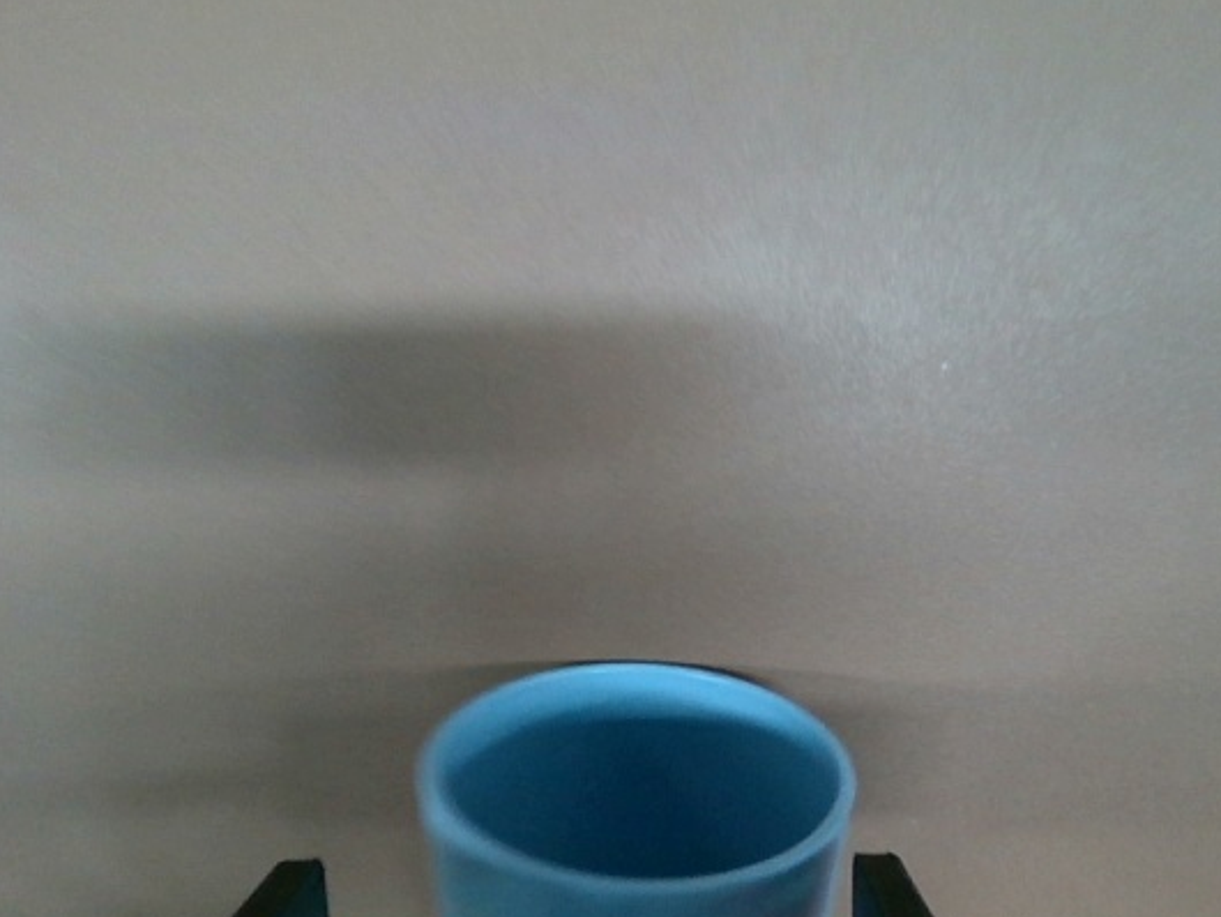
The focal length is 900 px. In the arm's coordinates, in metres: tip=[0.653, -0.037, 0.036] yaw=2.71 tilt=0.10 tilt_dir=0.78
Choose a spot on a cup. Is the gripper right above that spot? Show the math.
Cup: pixel (636, 821)
Where the gripper would land: (592, 871)
Gap right in the image ≈ 0.007 m
Gap up in the image ≈ -0.005 m (as if seen from straight overhead; perspective puts the point's pixel above the landing spot)
Image right, in the arm's axes = (cos(yaw), sin(yaw)) = (cos(2.71), sin(2.71)) = (-0.908, 0.418)
Image up, in the arm's axes = (-sin(yaw), cos(yaw)) = (-0.418, -0.908)
Move = gap right * image right + gap up * image up = 0.007 * (-0.908, 0.418) + (-0.005) * (-0.418, -0.908) = (-0.004, 0.007) m
Target = tip + move = (0.653, -0.037) + (-0.004, 0.007) = (0.649, -0.030) m
Distance to move = sqrt((-0.004)^2 + 0.007^2) = 0.008 m
Lined up (within 0.02 m)? 0.008 < 0.02, so yes
